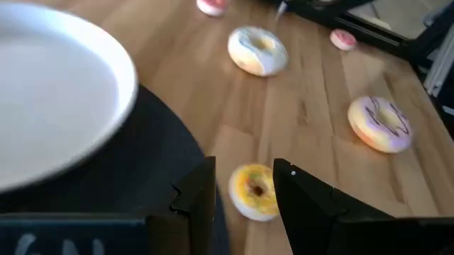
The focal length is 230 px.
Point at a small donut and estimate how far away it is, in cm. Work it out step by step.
Position in the image: (251, 185)
Edge pixels: (248, 165), (257, 220)
Size in the image = √((257 − 248)² + (220 − 165)²) = 56 px
True size ≈ 4.6 cm
Distance from the camera = focal length × true size / size in the image = 230 × 4.6 / 56 = 18.9 cm
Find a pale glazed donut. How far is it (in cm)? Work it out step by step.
Position in the image: (379, 122)
Edge pixels: (355, 100), (404, 148)
Size in the image = √((404 − 355)² + (148 − 100)²) = 69 px
True size ≈ 8.2 cm
Distance from the camera = focal length × true size / size in the image = 230 × 8.2 / 69 = 27.3 cm
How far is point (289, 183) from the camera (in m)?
0.085
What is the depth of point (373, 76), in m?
0.409
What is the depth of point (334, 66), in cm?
38.7
